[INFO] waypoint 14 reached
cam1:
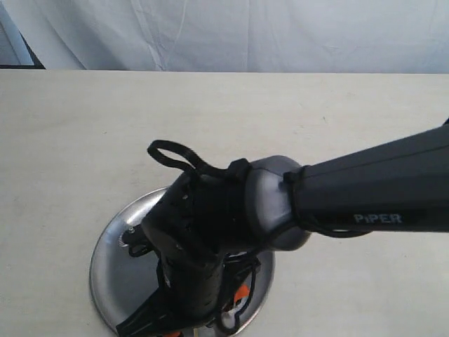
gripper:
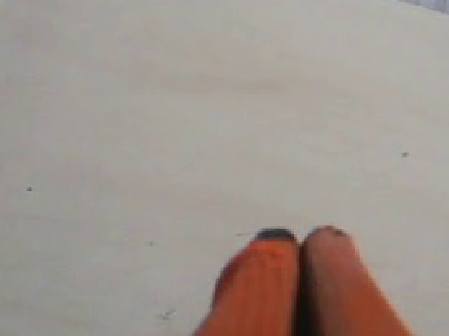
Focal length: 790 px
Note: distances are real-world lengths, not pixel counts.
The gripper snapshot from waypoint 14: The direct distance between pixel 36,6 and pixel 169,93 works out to 0.112 m.
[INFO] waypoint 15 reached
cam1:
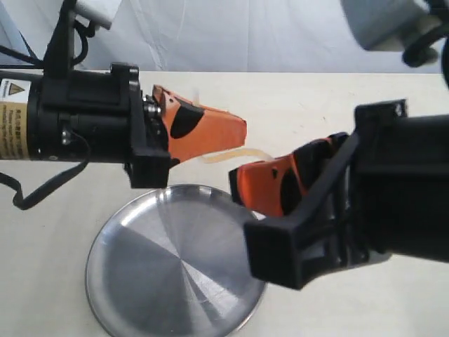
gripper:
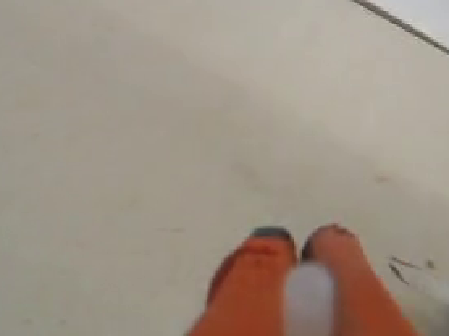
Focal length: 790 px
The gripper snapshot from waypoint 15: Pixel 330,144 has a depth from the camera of 0.624 m.
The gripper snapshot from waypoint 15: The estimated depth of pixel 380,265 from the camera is 0.552 m.
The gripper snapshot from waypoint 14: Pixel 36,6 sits 0.488 m from the camera.
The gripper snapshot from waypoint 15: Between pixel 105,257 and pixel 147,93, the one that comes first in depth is pixel 105,257.
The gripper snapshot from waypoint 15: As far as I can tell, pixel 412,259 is 0.567 m from the camera.
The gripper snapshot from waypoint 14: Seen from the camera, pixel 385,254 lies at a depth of 0.364 m.
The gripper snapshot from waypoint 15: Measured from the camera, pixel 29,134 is 0.523 m away.
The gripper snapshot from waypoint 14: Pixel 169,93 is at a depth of 0.438 m.
